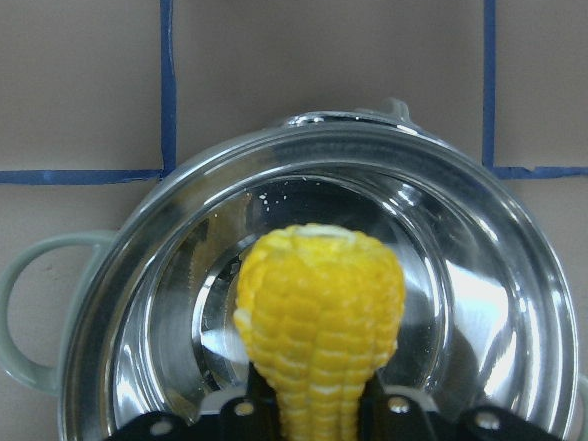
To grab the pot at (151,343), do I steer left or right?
Left

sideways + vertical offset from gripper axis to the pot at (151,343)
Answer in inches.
Left 3.0 in; down 1.1 in

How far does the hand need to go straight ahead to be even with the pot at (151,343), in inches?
About 3.4 in

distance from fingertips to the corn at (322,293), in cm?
About 5.1 cm

